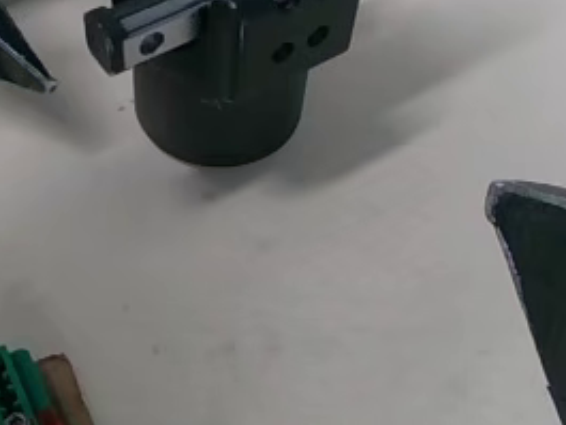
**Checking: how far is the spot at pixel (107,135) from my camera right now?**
22.3 cm.

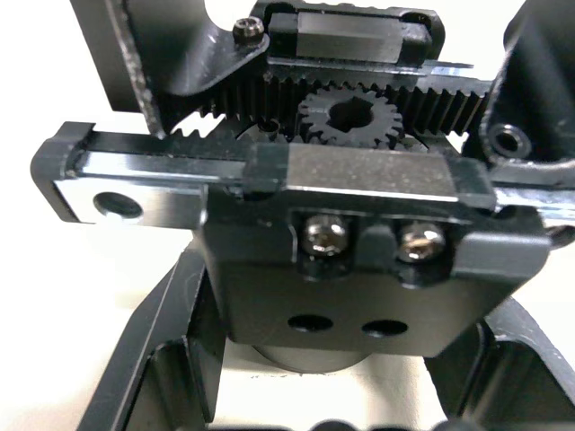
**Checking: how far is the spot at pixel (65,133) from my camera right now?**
4.8 cm.

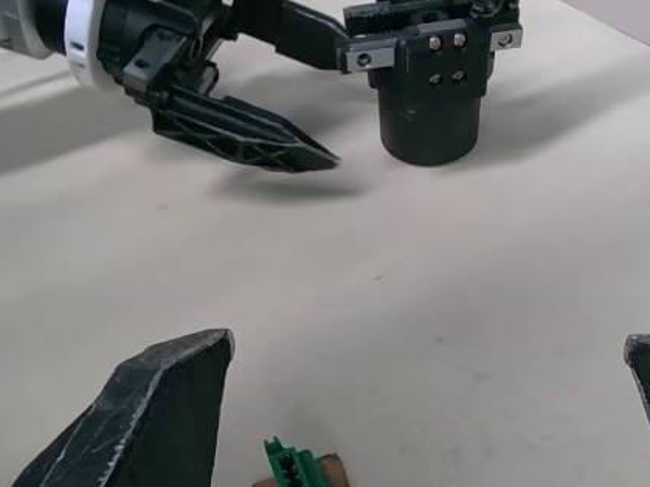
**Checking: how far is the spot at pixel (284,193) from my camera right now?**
27.4 cm.

